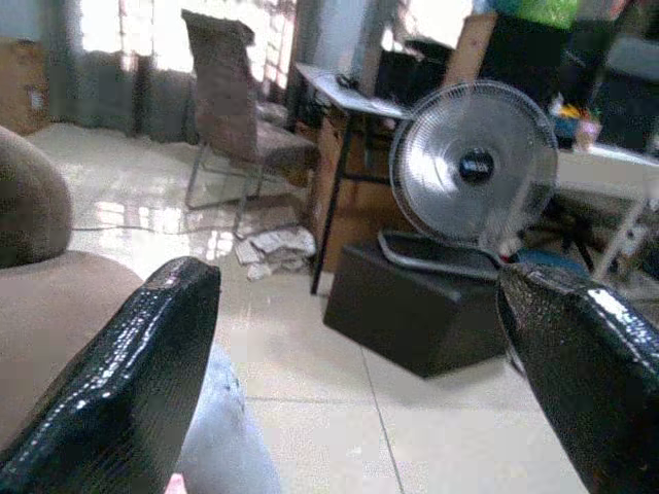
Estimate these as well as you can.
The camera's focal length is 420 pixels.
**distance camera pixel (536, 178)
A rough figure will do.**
Approximately 42 inches.

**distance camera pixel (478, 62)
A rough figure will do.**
Approximately 45 inches.

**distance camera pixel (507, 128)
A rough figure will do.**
Approximately 42 inches.

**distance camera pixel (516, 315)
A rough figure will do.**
Approximately 4 inches.

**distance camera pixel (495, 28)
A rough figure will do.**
Approximately 44 inches.

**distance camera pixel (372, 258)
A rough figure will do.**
Approximately 45 inches.

